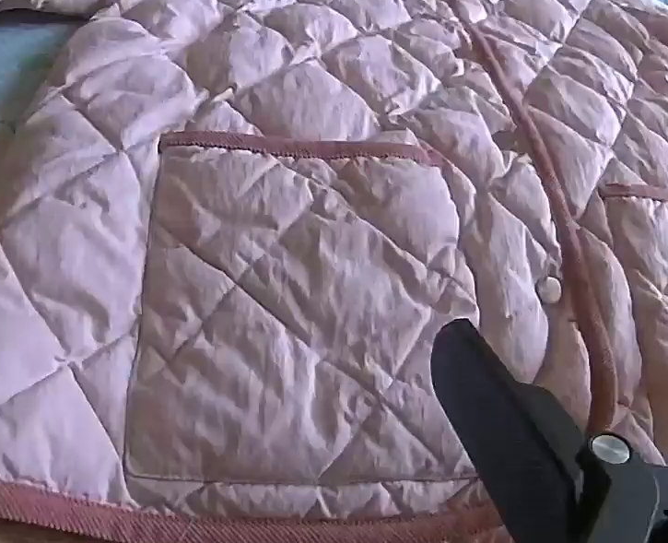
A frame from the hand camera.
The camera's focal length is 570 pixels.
Operator: Which of the spot at column 395, row 430 and the spot at column 25, row 374 is at the front, depth-wise?
Robot: the spot at column 25, row 374
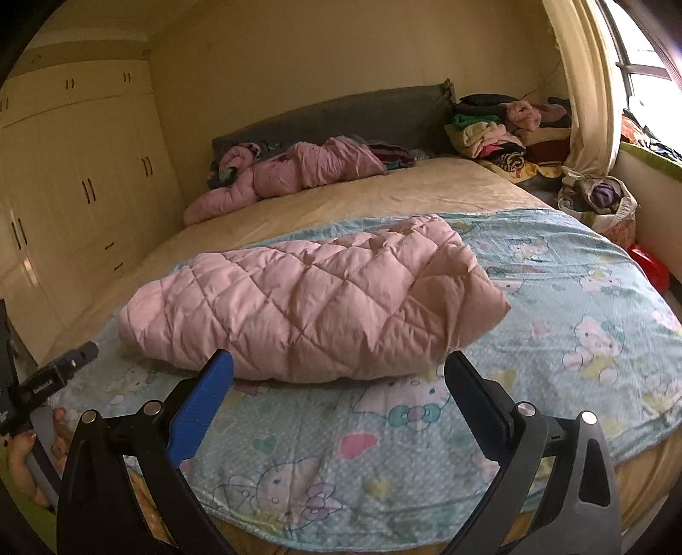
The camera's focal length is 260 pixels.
Operator: Which of the spot at column 168, row 139 and the spot at column 237, row 426 is at the front, depth-wise?
Robot: the spot at column 237, row 426
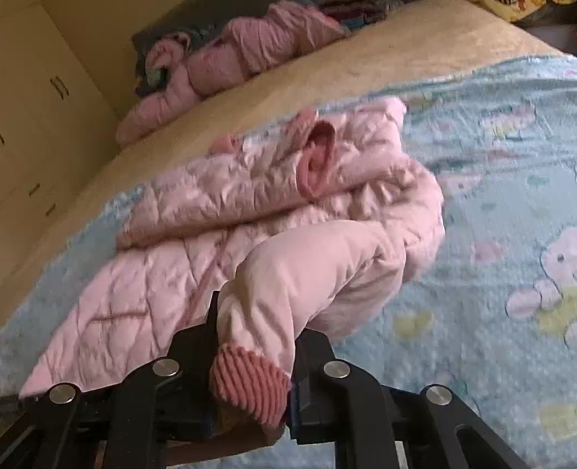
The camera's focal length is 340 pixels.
Operator: Which of the spot at column 74, row 67 and the spot at column 508, row 104 is at the front, depth-wise?
Robot: the spot at column 508, row 104
